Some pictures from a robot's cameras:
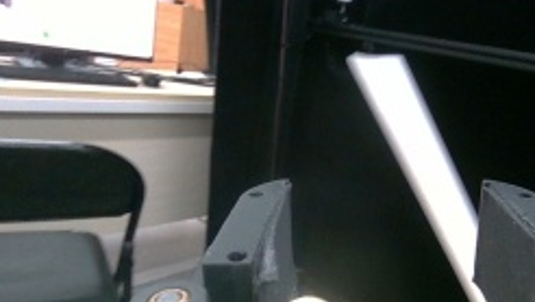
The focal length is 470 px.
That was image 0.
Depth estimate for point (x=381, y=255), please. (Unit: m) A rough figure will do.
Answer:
Around 1.5 m
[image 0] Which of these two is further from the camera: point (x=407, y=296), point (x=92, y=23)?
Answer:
Point (x=92, y=23)
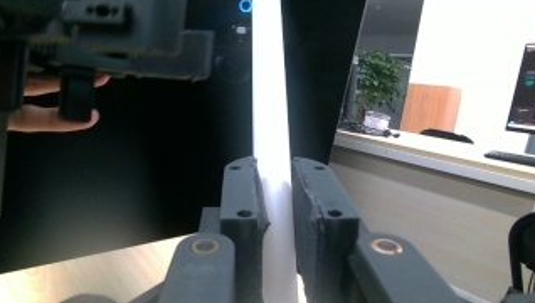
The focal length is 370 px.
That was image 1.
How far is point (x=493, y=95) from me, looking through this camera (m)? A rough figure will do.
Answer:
Around 3.3 m
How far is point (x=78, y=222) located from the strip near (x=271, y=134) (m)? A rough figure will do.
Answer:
Around 1.0 m
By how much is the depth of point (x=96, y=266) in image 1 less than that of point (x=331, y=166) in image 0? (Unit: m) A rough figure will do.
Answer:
1.1 m
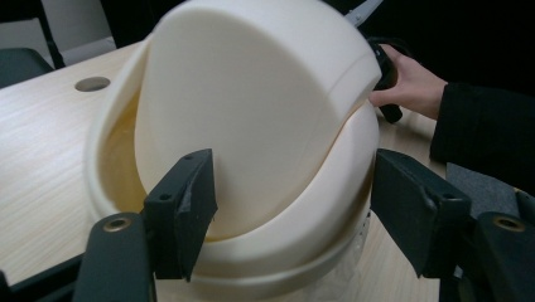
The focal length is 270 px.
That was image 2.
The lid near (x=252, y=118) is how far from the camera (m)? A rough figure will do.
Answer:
Around 0.1 m
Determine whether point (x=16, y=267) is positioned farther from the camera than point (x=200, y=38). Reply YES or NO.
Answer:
YES
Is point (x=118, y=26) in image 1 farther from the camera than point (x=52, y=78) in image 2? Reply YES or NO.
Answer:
NO
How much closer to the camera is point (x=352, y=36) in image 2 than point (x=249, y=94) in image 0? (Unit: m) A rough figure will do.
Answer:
1.4 m
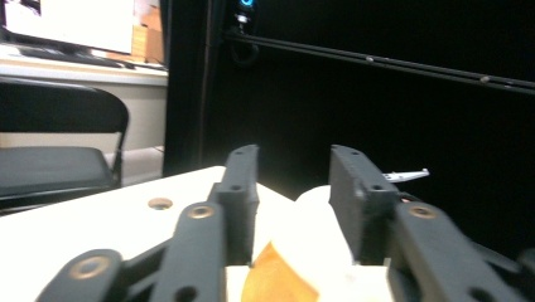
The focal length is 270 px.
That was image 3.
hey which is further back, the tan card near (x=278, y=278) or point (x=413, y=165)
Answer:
Point (x=413, y=165)
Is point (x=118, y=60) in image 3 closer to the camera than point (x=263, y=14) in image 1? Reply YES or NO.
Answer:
NO
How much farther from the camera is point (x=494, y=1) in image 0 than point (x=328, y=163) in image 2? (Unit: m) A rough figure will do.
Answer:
1.1 m
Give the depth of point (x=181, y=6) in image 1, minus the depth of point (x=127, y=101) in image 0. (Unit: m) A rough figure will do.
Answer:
-1.5 m
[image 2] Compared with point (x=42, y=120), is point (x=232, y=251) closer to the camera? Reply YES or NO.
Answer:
YES
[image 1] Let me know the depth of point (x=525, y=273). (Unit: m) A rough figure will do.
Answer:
Around 1.2 m
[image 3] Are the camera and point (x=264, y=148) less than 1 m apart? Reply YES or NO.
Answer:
NO
